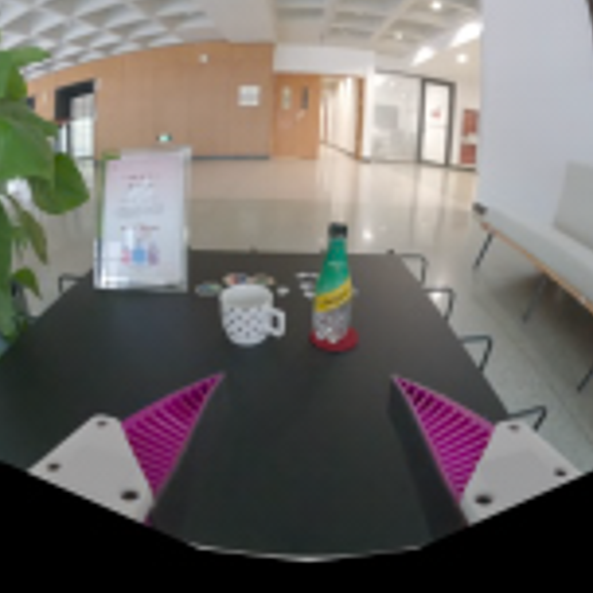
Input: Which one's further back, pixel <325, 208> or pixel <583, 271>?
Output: pixel <325, 208>
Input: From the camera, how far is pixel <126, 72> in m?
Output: 5.98
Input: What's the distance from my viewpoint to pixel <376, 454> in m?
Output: 0.39
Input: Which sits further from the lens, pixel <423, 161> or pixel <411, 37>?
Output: pixel <423, 161>
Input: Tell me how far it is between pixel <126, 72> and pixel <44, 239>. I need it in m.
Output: 7.93
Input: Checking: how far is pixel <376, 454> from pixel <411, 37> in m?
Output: 7.53
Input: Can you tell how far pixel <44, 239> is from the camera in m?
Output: 0.79
